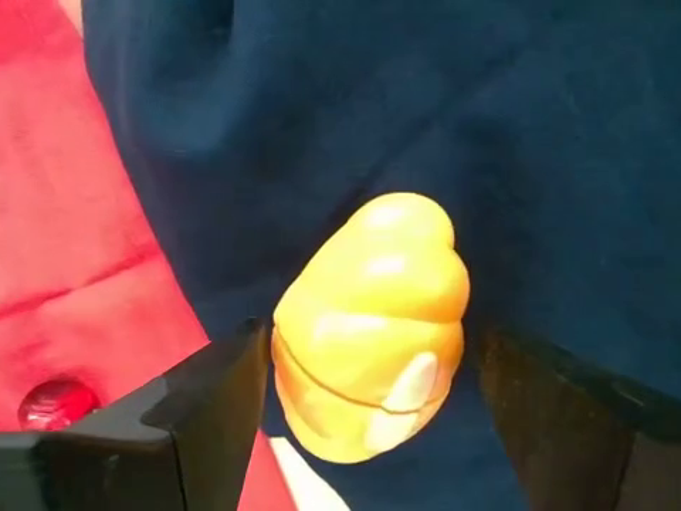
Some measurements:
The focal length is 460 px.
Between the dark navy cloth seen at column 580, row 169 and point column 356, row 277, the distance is 64mm.
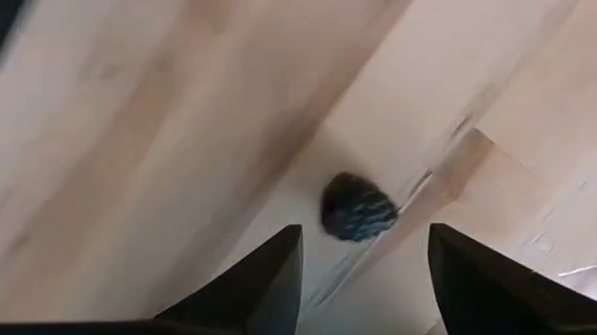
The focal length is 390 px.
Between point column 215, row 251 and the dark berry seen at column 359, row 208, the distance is 59mm.
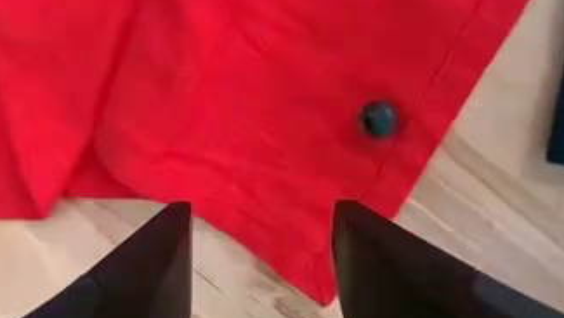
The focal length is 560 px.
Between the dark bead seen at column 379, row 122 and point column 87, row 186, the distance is 145mm.
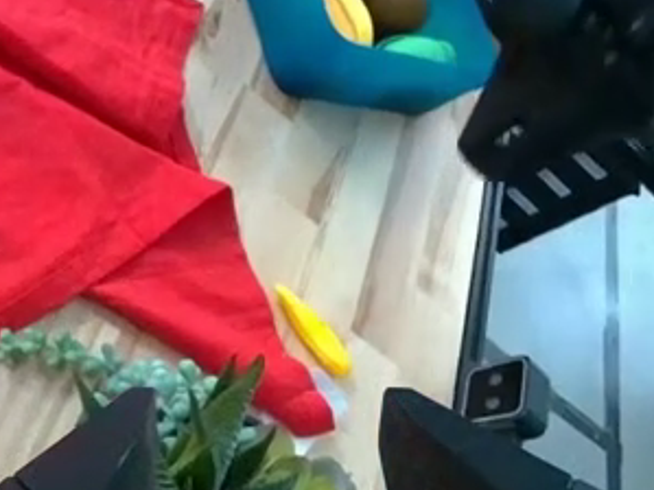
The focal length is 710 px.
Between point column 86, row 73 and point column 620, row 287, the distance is 2770mm.
